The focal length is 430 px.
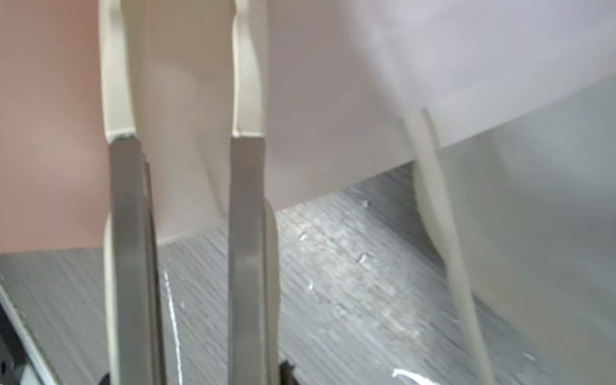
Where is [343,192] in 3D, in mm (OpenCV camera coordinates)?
(10, -1, 148)

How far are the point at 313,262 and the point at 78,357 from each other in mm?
172

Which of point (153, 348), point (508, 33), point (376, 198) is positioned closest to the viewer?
point (153, 348)

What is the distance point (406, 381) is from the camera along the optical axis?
0.151 metres

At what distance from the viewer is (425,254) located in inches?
5.56

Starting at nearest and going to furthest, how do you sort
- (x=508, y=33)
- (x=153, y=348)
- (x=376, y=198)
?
(x=153, y=348)
(x=508, y=33)
(x=376, y=198)

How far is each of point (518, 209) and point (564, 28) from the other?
1.65 inches

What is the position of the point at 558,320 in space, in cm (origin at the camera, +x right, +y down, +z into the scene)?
(5.8, 2.8, 12.7)

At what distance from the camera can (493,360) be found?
0.139 meters

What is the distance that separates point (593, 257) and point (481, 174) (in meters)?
0.028

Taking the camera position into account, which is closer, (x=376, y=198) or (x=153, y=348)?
(x=153, y=348)

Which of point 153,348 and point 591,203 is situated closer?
point 153,348

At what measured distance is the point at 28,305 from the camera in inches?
10.12

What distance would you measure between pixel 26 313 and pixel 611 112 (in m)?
0.309

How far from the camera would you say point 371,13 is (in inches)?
5.05

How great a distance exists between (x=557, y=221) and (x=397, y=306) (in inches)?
1.92

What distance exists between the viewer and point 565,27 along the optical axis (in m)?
0.111

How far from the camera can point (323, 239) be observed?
15.4 cm

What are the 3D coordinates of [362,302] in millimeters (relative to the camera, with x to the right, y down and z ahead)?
(16, 33, 152)

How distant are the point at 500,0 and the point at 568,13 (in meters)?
0.013

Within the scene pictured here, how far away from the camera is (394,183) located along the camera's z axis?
141 millimetres

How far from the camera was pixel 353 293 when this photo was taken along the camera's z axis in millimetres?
154

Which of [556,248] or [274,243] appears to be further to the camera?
[556,248]
